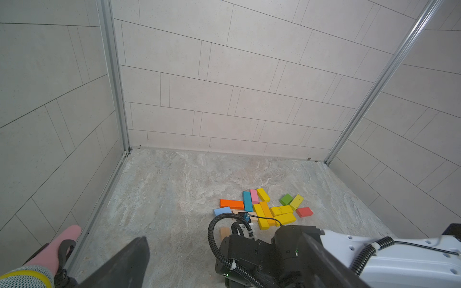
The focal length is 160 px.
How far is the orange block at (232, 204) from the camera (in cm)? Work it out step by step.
Physical size ≈ 8.8 cm
Opposite edges: (220, 203), (244, 205)
Size in the image = √((244 - 220)² + (205 - 203)²) = 24 px
Distance = focal length · physical size / size in the image = 160 · 8.8 / 24 = 58.7 cm
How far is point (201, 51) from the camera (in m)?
0.598
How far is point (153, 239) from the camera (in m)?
0.440
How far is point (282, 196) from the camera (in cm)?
67.6
